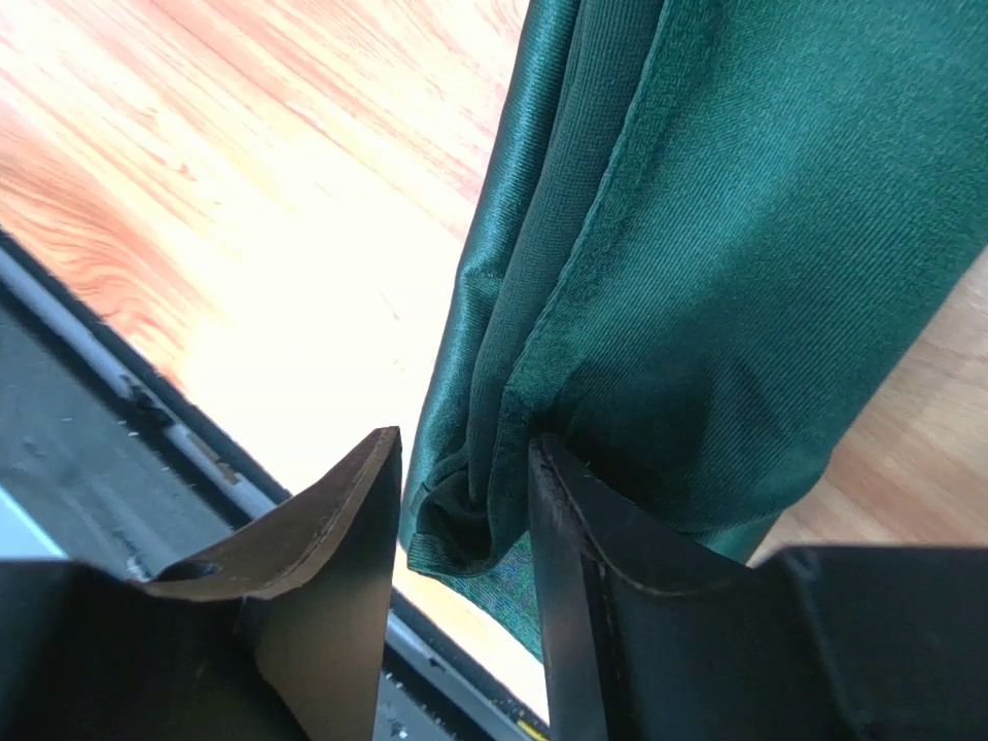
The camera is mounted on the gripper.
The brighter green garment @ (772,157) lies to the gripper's right.
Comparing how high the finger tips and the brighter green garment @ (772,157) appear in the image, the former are lower.
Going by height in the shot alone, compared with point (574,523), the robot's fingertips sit higher.
